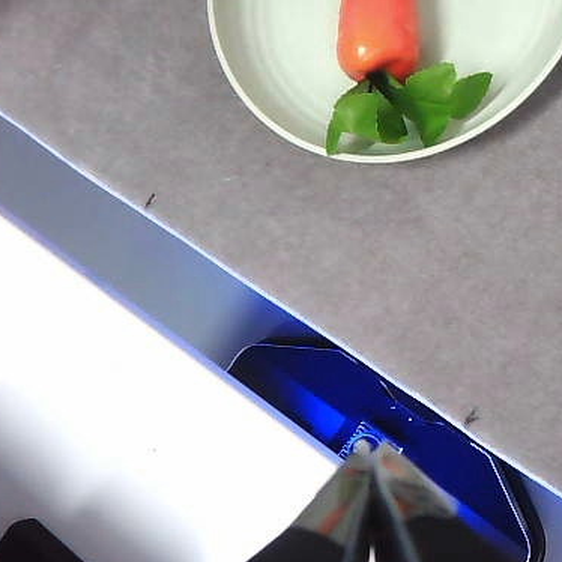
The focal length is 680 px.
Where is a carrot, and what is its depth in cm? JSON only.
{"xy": [380, 12], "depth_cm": 32.2}
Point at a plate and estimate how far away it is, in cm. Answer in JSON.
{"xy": [507, 27], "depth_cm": 35.5}
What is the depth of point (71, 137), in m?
0.41
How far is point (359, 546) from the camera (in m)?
0.11
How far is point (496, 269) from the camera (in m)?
0.35
